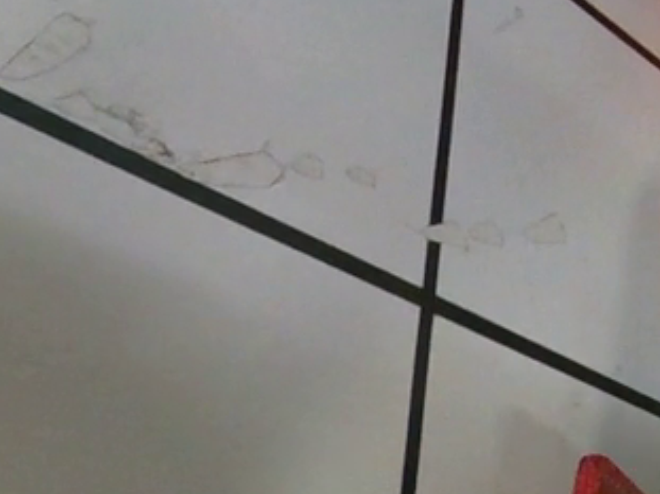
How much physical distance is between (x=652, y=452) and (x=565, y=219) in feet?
0.19

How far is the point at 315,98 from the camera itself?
0.529 feet

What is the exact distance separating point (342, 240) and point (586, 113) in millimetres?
95

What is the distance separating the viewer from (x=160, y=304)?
129 mm

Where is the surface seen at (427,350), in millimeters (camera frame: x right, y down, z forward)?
(18, 20, 166)

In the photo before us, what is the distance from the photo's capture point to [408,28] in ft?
0.60

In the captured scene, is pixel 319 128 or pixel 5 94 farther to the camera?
pixel 319 128

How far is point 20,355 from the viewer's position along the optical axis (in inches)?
4.39

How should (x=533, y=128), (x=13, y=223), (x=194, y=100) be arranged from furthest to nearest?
(x=533, y=128)
(x=194, y=100)
(x=13, y=223)

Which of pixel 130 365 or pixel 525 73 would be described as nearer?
pixel 130 365

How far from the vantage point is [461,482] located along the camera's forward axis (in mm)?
164

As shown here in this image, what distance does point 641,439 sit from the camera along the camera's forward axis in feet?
0.68

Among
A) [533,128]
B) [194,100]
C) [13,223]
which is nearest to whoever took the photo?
[13,223]

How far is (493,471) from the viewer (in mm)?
170

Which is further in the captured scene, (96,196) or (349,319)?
(349,319)

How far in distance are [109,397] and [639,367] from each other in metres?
0.14

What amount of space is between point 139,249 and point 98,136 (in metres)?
0.02

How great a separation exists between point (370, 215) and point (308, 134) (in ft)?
0.06

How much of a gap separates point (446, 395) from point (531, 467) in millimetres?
27

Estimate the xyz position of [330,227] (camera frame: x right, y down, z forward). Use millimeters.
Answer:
(0, -3, 156)

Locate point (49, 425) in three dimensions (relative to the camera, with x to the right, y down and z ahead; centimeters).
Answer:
(-3.9, 2.5, 11.2)

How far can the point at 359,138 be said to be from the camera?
16.7 centimetres

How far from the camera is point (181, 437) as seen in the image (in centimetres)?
12.6
